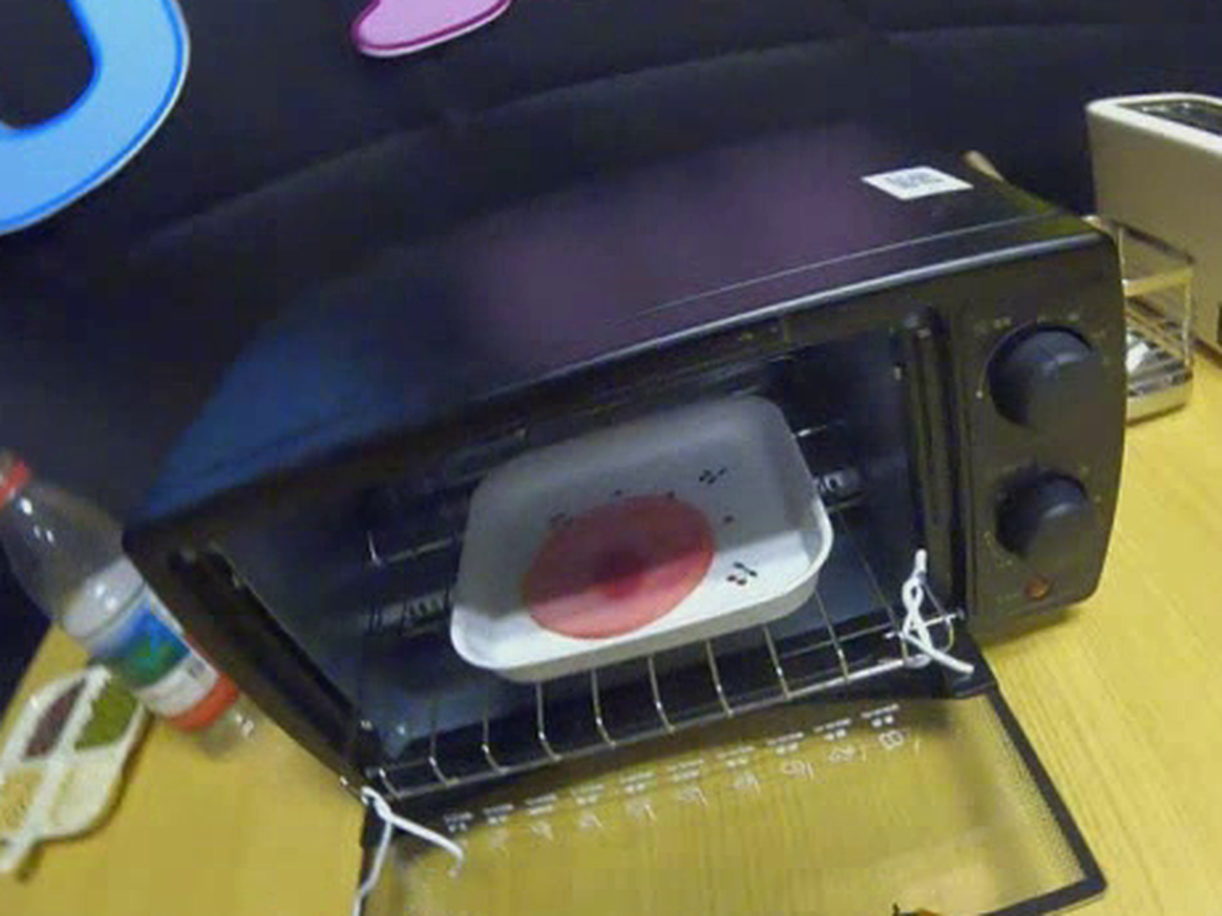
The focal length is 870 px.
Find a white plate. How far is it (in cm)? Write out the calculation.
Position in the image: (711, 455)
Edges: (454, 585), (817, 491)
Apparent span = sqrt((817 - 454)**2 + (585 - 491)**2) = 375 px
Real span ~ 15.2 cm
Distance from the camera = focal length * real span / apparent span = 870 * 15.2 / 375 = 35.3 cm
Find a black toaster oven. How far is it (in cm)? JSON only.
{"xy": [816, 283], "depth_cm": 23.1}
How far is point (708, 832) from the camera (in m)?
0.324
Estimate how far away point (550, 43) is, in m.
0.501
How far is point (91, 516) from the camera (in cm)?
34.3
